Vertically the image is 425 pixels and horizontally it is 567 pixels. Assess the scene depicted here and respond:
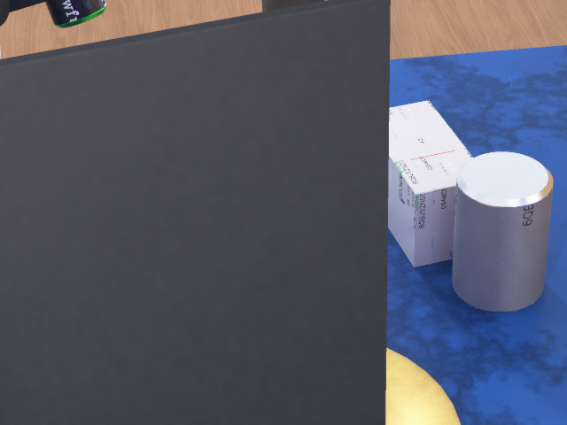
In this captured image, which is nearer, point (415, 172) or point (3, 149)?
point (3, 149)

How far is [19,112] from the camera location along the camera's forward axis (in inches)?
25.69

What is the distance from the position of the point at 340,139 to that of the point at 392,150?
19.99 inches

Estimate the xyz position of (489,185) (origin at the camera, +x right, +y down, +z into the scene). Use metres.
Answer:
(0.157, -0.021, 1.112)

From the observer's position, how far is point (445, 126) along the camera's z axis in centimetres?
124.8

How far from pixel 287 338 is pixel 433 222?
1.417 feet

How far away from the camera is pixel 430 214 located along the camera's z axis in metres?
1.183

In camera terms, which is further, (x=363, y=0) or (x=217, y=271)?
(x=217, y=271)

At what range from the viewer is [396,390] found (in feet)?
3.524

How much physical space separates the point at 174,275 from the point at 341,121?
0.375 ft

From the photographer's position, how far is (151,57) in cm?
65.9

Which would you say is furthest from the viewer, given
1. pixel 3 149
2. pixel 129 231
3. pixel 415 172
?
pixel 415 172

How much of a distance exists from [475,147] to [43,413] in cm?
69.4

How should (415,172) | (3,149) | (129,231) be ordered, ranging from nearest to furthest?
(3,149), (129,231), (415,172)

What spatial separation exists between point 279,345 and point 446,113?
668 mm

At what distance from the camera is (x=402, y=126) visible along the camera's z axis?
1250 millimetres

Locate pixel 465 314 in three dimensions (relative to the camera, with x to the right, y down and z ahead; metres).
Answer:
(0.145, 0.081, 1.159)

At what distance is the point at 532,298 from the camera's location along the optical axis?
1157mm

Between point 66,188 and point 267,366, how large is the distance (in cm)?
16.7

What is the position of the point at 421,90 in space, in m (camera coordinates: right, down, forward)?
(0.136, -0.121, 1.443)

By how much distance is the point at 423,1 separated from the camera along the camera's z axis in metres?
3.608

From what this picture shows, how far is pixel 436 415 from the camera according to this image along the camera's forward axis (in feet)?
3.437
